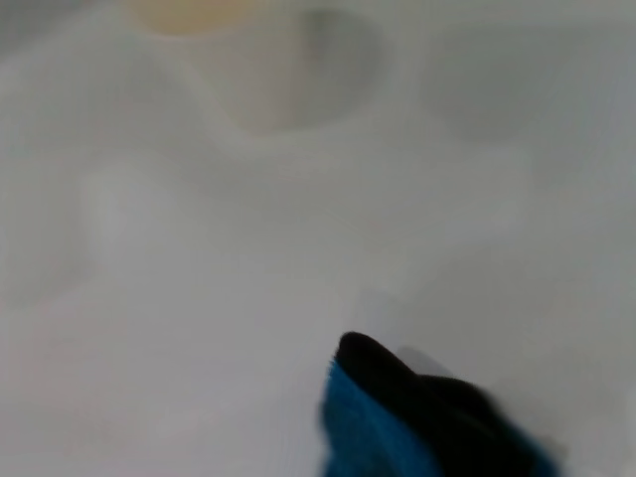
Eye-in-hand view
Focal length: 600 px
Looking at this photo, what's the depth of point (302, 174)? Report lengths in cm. 26.5 cm
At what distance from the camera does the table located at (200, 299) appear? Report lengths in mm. 250 mm
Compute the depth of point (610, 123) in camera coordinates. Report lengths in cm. 24.5 cm
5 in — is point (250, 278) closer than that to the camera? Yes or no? no
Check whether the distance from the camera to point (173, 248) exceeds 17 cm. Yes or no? yes
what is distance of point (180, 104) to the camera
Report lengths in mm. 290 mm
